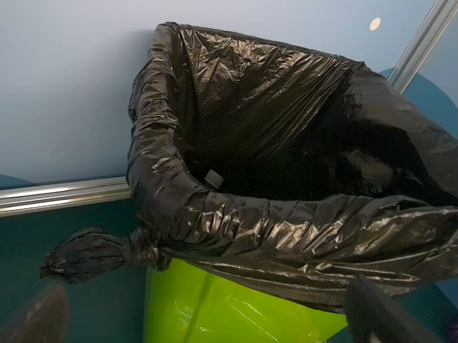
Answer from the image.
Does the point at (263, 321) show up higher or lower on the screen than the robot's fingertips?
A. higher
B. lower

B.

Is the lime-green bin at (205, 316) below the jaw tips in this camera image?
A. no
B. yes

B.

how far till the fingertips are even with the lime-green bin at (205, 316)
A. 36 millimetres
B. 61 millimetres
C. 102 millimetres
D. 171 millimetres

C.

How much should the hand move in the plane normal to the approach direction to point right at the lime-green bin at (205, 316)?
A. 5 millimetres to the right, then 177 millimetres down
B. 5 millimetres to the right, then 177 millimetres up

A.

